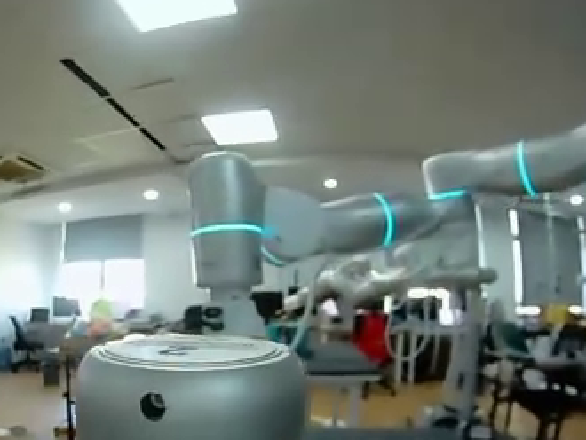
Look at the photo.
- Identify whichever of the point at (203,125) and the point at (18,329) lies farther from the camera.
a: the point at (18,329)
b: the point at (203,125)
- a
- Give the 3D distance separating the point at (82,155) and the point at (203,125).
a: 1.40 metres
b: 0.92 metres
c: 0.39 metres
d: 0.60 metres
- a
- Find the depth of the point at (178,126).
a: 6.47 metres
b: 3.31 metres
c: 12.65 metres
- b
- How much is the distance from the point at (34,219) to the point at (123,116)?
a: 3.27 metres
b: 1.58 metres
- a
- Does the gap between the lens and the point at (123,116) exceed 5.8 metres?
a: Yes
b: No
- b
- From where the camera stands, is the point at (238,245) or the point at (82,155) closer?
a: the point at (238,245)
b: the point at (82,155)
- a
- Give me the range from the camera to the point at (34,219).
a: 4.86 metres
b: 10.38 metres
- a
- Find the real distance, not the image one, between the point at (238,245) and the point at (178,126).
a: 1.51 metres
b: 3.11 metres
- b
